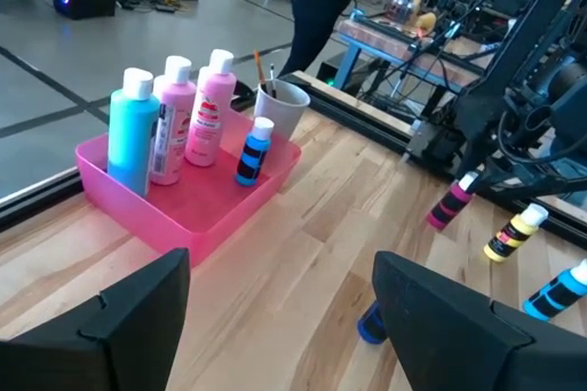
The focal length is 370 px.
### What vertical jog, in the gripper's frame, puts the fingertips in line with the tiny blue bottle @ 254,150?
0.04 m down

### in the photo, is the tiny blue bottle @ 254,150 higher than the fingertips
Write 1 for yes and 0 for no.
1

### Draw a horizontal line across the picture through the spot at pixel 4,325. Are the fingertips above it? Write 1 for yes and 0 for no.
1

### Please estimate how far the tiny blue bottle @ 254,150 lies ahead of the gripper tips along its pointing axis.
about 0.41 m

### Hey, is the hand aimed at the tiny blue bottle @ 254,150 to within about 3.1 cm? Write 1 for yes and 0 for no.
0

